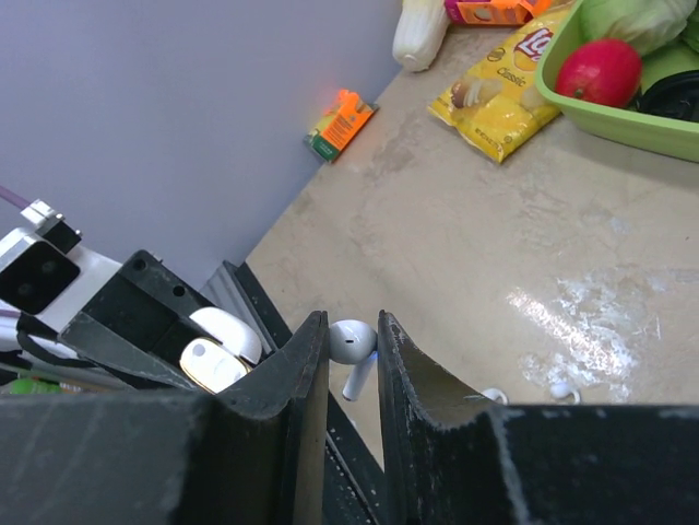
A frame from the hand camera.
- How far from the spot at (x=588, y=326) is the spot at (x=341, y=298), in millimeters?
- 314 mm
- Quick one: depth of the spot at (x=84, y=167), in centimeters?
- 63.6 cm
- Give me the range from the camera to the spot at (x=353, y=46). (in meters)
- 0.746 m
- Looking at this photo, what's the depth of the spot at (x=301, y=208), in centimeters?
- 75.8 cm
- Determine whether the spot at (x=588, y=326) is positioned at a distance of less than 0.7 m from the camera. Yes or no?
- yes
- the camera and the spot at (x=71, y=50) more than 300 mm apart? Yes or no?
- yes
